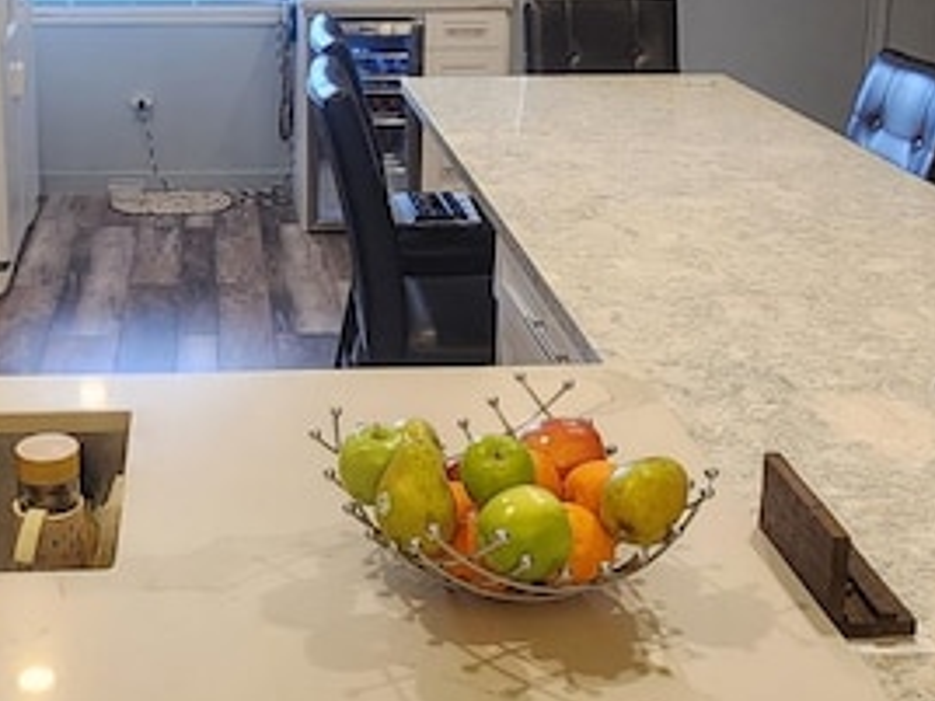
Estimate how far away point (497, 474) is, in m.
1.209
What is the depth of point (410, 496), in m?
1.187
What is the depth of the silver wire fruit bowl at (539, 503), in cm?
118.2
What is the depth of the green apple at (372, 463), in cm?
122.2
